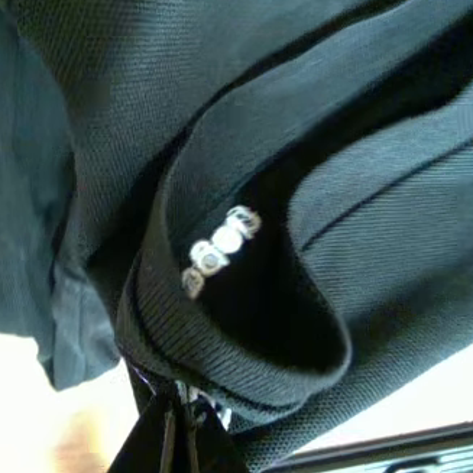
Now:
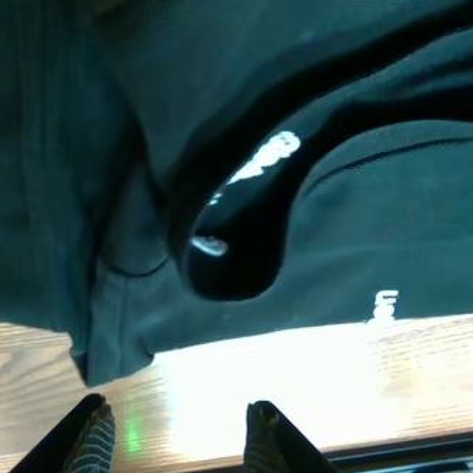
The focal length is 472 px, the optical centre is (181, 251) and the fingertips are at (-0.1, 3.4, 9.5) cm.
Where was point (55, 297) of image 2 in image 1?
[19, 302]
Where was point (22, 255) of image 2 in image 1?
out of view
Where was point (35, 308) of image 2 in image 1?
[0, 314]
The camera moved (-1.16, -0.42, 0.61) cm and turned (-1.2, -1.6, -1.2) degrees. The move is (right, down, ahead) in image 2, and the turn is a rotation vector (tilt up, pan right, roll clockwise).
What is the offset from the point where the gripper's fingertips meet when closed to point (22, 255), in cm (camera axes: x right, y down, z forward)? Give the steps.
Match in image 1: out of view, so can't triangulate
Depth ≈ 18.6 cm
Right of the camera = (x - centre x) * depth / focal length = (22 - 181) * 18.6 / 472 = -6.3 cm
Down from the camera = (y - centre y) * depth / focal length = (255 - 251) * 18.6 / 472 = 0.2 cm
From the fingertips = (right, down, depth) - fingertips = (-6.3, 0.2, 18.6) - (-0.1, 3.4, 9.5) = (-6.2, -3.2, 9.1) cm
Between the fingers? no
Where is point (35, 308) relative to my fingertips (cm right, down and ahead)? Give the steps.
Match in image 1: (0, 314)
Lens distortion: small
Corrected for the turn = (0, 314) rotated by (1.2, 1.6, 1.2) degrees = (14, 300)
Disparity in x = 14 - 35 = -21 px
Pixels from centre = 14 - 181 = -167 px
Depth = (focal length * move right - pixels from centre * move ahead) / disparity = (472 * (-1.16) - (-167) * 0.61) / (-21) = (-547.52 - (-101.87)) / (-21) = -445.65 / (-21) = 21.2 cm
Right of the camera = (x - centre x) * depth / focal length = (35 - 181) * 21.2 / 472 = -6.6 cm
Down from the camera = (y - centre y) * depth / focal length = (308 - 251) * 21.2 / 472 = 2.6 cm
From the fingertips = (right, down, depth) - fingertips = (-6.6, 2.6, 21.2) - (-0.1, 3.4, 9.5) = (-6.5, -0.8, 11.7) cm
Between the fingers? no
